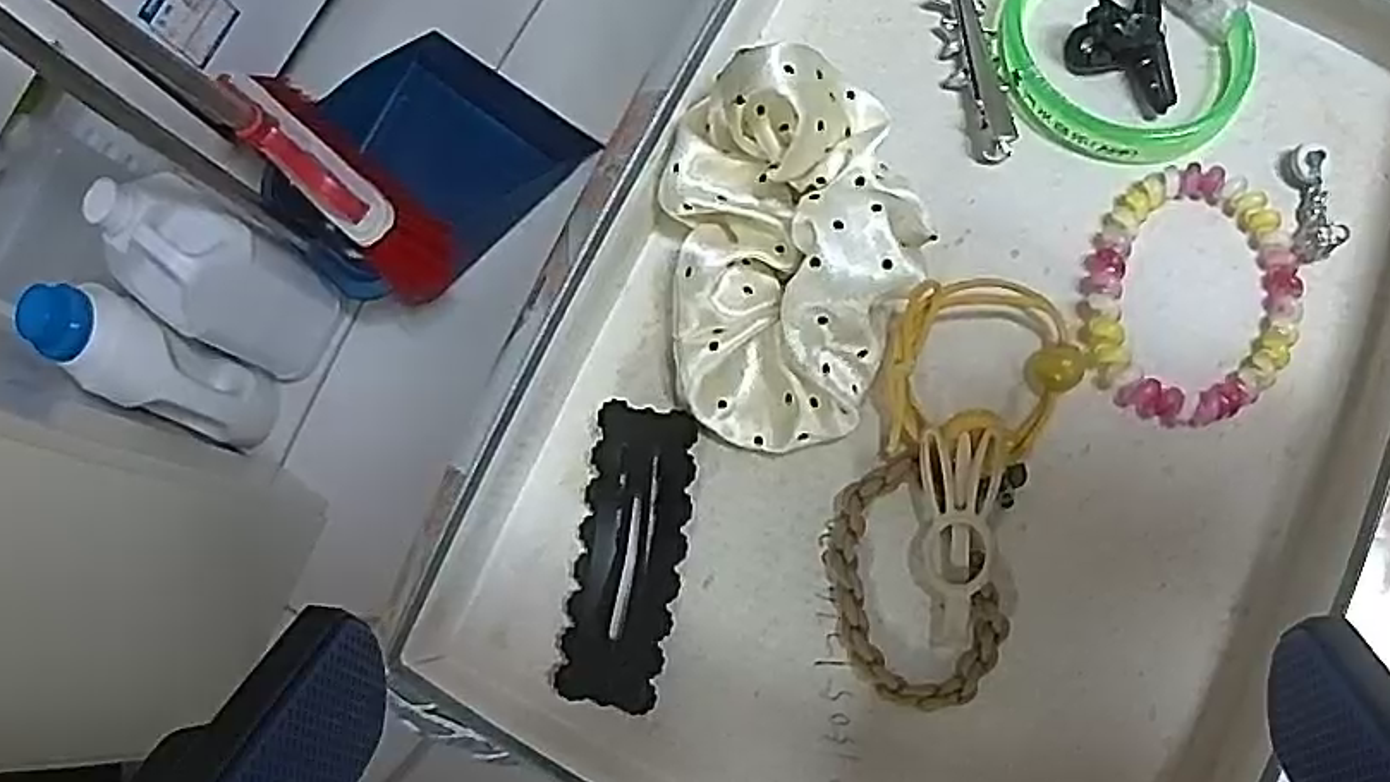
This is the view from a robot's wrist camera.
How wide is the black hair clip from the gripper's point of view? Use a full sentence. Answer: From the image, the width of the black hair clip is estimated at 1.1 inches.
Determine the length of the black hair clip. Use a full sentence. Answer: From one end to the other, the black hair clip is roughly 3.1 inches.
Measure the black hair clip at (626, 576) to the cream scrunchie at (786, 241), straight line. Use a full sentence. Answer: A straight line from the black hair clip to the cream scrunchie would be 3.8 inches long.
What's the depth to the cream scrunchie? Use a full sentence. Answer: Relative to the camera, the cream scrunchie sits at a depth of 10.5 inches.
